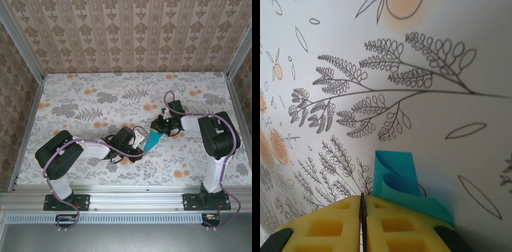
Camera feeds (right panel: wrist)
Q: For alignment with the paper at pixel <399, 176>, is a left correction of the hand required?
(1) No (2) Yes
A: 1
